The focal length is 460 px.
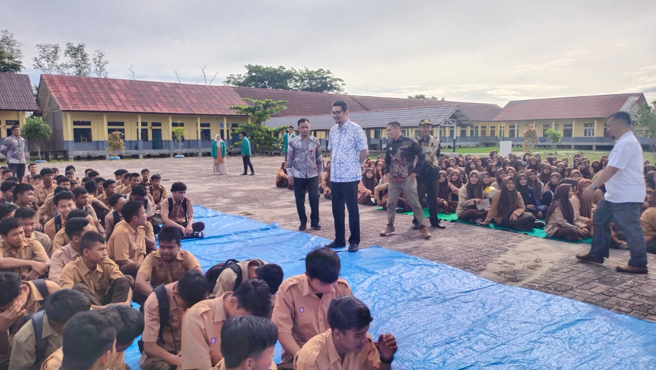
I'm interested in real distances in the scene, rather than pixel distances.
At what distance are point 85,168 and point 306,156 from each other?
1662cm

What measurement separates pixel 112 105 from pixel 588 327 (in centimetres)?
2920

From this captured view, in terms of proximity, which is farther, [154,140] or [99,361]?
[154,140]

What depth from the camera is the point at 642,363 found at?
3.10m

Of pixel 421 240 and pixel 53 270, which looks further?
pixel 421 240

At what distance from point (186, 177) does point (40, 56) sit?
1285 inches

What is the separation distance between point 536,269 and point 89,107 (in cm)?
2767

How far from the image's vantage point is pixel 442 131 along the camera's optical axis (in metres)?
38.2

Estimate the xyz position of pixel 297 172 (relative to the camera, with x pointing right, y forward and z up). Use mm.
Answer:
(-492, 7383, 205)

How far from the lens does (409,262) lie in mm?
5406

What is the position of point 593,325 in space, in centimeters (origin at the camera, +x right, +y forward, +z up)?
(209, 365, -110)

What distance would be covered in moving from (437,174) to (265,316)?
542 centimetres

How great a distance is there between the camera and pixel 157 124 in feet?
99.6

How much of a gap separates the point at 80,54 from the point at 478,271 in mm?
45230

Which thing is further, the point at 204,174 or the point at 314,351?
the point at 204,174

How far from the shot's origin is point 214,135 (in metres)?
31.9

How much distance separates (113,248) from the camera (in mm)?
4434

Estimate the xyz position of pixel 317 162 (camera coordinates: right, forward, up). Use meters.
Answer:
(-0.18, 7.50, 0.36)

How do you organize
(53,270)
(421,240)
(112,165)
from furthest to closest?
(112,165), (421,240), (53,270)

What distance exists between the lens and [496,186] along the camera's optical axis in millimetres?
8188

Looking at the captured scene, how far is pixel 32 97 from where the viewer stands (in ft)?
89.0

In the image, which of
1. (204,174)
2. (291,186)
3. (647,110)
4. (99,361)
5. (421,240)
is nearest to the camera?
(99,361)

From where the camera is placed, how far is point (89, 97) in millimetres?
27859
